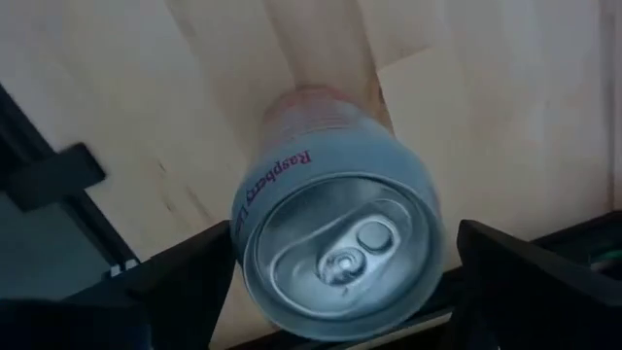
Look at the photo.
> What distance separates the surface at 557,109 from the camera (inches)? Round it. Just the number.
8
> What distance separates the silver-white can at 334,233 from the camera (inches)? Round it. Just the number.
3
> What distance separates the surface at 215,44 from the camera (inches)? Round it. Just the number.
7
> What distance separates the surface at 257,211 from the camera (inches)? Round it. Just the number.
3
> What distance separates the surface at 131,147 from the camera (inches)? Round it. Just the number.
8
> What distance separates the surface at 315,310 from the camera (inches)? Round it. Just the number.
4
